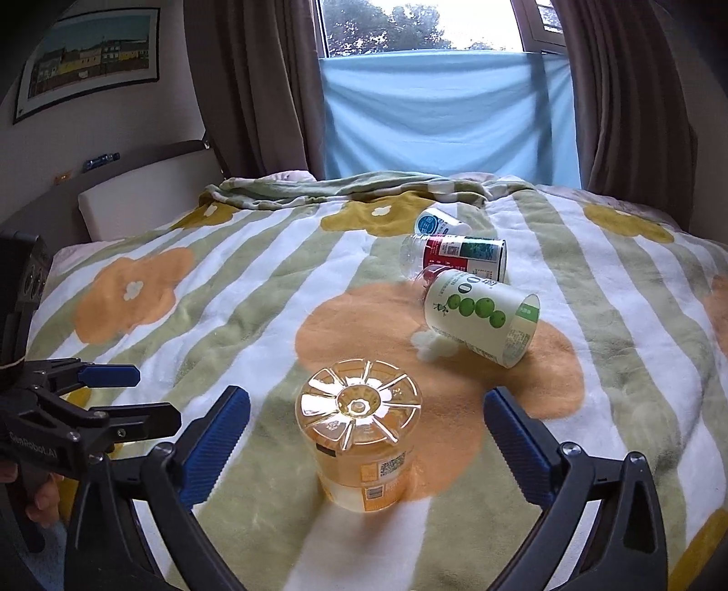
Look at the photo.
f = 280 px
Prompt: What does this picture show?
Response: A gripper's open jaws are positioned around an upside-down clear orange-tinted container on a bed, with a few more containers lying farther back.

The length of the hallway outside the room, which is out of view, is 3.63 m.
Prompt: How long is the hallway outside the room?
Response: The hallway outside the room is 3.63 m long.

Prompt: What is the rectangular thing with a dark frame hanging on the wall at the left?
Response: A framed picture

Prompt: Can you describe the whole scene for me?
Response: This is a bedroom with a bed covered by a green and white striped blanket decorated with large flowers. Several containers rest on the bed, and black gripper jaws with blue pads reach in from the bottom. Behind the bed is a window partly covered by light blue fabric between dark curtains, and a framed picture hangs on the left wall.

Prompt: From this vantage point, how far off is the surface at 295,177?
Response: 787 mm.

Prompt: What's the camera's distance to the striped flower blanket seen at 191,328?
Response: 328 mm.

Prompt: Check whether the distance from the camera to the surface at 395,136 exceeds 470 mm. Write 1 for yes and 0 for no.
Response: 1

